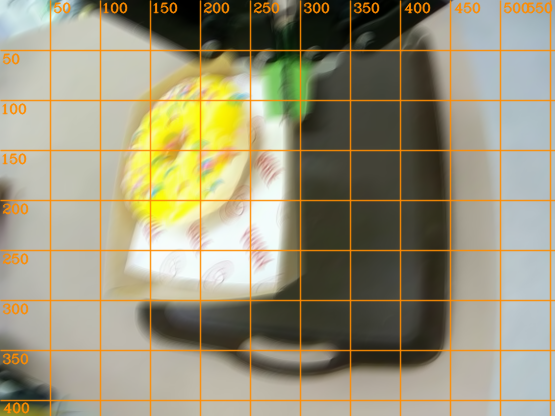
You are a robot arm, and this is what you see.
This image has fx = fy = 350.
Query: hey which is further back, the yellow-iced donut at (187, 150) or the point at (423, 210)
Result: point at (423, 210)
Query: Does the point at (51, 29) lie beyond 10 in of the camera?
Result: Yes
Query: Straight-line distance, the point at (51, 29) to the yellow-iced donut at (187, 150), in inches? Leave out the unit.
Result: 23.8
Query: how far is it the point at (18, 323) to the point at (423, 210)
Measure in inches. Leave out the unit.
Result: 19.7
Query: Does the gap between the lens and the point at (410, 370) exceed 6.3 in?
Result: Yes
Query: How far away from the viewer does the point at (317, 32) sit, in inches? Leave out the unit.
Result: 3.5
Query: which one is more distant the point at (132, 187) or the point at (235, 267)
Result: point at (132, 187)
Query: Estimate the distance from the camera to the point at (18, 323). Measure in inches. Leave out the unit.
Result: 13.4
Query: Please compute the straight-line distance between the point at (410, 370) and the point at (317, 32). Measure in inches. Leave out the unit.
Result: 12.1
